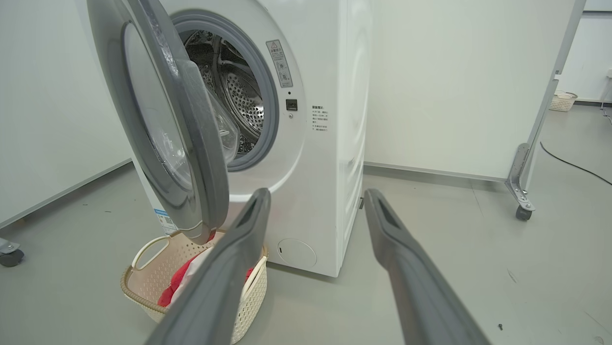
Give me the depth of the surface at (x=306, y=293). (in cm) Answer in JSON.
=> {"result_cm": 57.8}
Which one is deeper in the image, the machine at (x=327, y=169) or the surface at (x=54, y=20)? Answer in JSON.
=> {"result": "surface at (x=54, y=20)"}
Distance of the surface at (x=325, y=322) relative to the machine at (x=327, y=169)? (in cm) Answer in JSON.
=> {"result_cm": 33.9}
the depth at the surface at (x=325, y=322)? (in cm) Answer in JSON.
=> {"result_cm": 50.4}
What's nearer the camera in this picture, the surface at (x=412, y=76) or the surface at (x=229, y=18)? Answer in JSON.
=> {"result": "surface at (x=229, y=18)"}
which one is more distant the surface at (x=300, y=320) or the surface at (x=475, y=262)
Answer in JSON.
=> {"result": "surface at (x=475, y=262)"}
